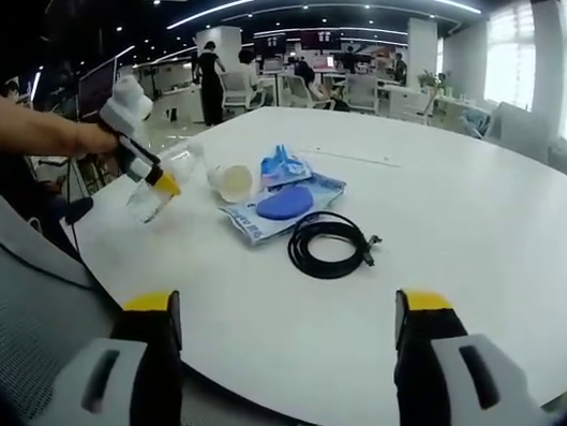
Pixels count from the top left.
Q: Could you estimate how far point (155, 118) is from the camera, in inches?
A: Roughly 178.6 in from the viewpoint.
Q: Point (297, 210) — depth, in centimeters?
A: Somewhere near 37.3 cm.
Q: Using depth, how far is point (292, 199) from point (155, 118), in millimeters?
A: Just about 5651 mm.
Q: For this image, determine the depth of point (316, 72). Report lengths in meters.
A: Somewhere near 2.742 m.
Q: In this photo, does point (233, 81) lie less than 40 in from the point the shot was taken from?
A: No
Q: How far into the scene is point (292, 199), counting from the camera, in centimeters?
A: Approximately 40.1 cm.
